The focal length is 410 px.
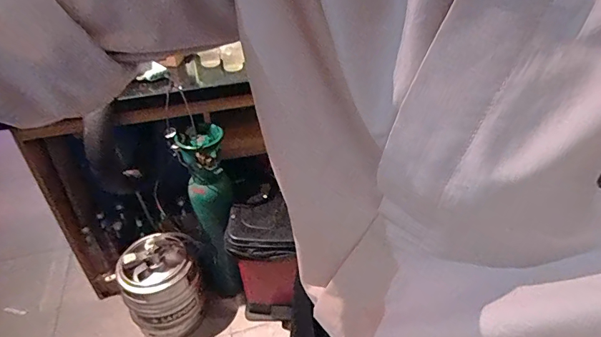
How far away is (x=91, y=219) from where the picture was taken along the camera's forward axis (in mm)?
1282

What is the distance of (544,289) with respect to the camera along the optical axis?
0.19 metres

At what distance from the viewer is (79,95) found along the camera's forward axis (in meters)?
0.23

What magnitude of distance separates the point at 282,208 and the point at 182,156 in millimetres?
318

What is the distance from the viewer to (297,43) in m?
0.22

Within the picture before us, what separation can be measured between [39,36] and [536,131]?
229mm

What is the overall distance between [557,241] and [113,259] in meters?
1.44

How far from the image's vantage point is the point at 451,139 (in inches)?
6.97

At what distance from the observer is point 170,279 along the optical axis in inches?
47.34

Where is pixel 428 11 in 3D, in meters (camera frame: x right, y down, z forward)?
(0.054, -0.067, 0.171)

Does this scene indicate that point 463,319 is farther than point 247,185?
No

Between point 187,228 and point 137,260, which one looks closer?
point 137,260

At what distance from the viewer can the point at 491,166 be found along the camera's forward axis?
17.1cm

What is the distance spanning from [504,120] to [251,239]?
989 millimetres

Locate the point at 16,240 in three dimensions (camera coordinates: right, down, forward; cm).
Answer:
(-101.4, 25.9, 145.1)

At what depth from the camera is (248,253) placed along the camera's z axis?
109.9 centimetres

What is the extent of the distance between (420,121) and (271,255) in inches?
37.99

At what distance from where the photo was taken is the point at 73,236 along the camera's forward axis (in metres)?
1.25

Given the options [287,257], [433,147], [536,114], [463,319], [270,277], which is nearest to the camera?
[536,114]

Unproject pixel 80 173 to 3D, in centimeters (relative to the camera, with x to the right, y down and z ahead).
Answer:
(-64.1, 1.6, 118.6)

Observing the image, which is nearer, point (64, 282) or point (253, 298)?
point (253, 298)

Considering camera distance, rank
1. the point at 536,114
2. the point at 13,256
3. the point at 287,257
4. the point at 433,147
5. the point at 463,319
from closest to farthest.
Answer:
the point at 536,114
the point at 433,147
the point at 463,319
the point at 287,257
the point at 13,256

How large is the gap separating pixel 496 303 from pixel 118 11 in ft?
0.79
